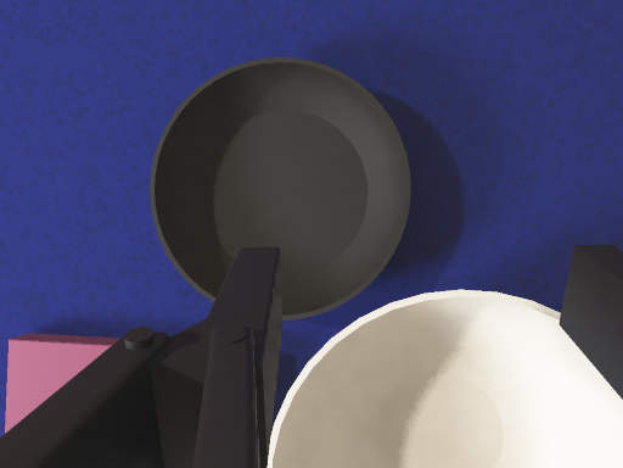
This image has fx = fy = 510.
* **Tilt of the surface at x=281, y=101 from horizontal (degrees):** 33°
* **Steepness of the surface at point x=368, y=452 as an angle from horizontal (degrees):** 15°
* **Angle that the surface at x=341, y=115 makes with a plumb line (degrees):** 53°
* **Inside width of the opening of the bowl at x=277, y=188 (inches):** 4.9 in
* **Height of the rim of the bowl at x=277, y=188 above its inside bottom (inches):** 1.0 in
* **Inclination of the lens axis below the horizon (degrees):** 86°
